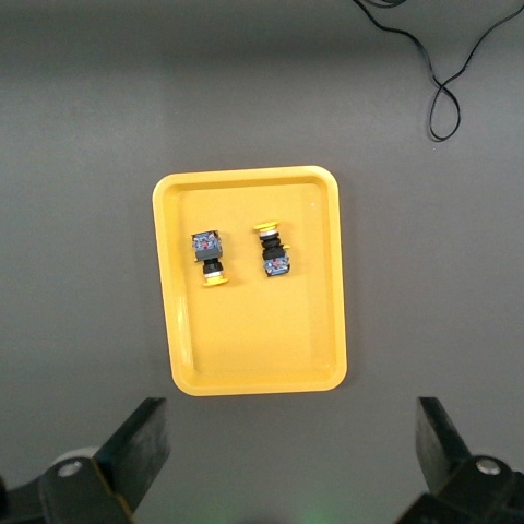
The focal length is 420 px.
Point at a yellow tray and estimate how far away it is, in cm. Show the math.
Position in the image: (257, 333)
Edges: (244, 170), (256, 392)
Size in pixels = √((256 − 244)² + (392 − 170)²) = 222 px
Actual size ≈ 33.1 cm
Distance = focal length × actual size / size in pixels = 420 × 33.1 / 222 = 62.6 cm
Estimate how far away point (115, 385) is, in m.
0.678
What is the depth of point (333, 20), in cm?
59.1
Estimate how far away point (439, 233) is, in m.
0.628
